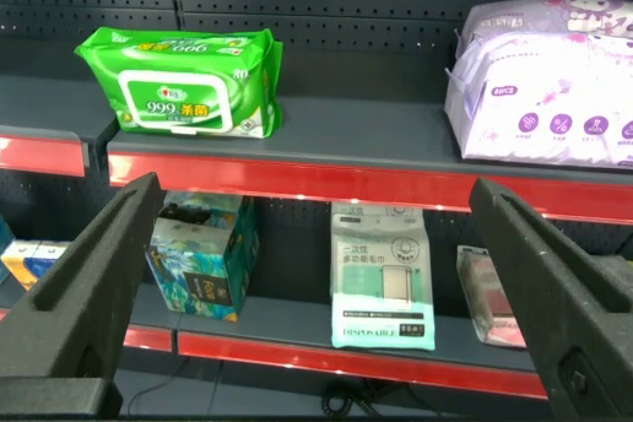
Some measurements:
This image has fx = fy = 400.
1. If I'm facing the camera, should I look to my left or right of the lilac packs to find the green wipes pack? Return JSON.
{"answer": "right"}
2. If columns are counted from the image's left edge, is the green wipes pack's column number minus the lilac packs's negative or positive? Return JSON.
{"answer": "negative"}
